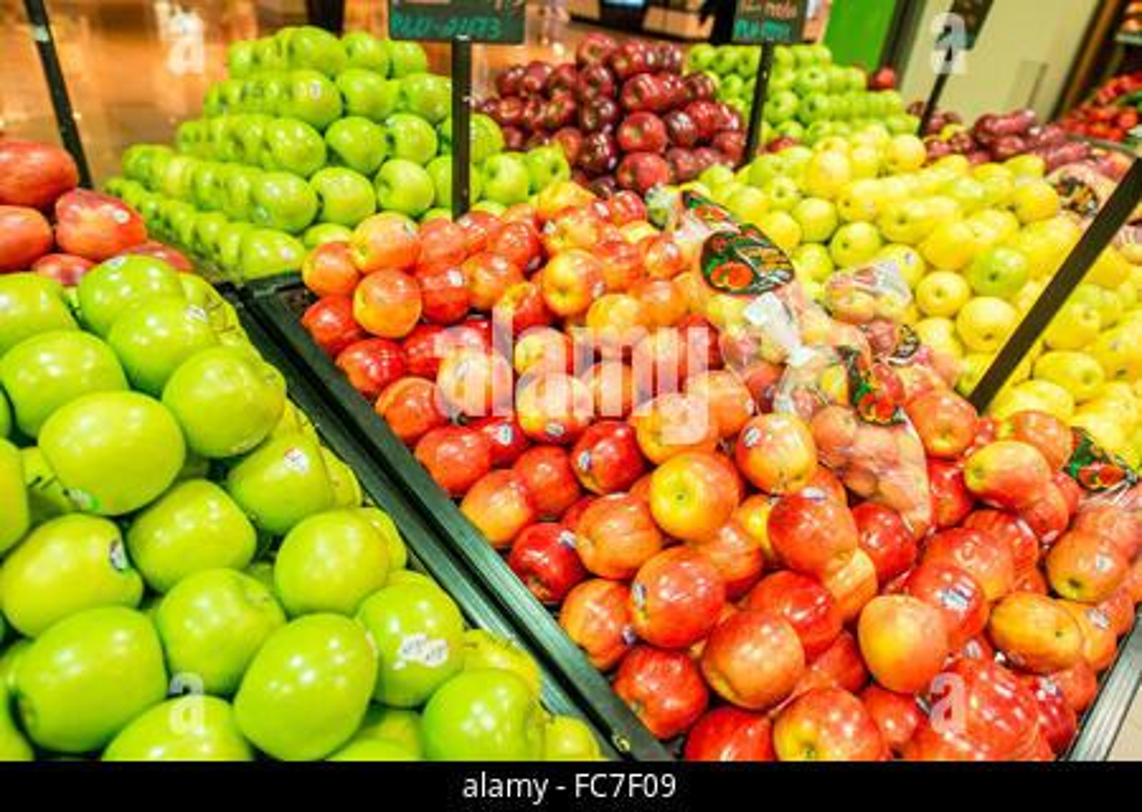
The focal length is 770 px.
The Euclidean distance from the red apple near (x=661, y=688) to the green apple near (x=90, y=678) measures 36.8 centimeters.
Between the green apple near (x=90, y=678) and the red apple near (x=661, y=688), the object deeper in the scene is the red apple.
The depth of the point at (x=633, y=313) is 75.1 centimeters.
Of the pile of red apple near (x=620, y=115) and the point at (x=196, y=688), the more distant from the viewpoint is the pile of red apple near (x=620, y=115).
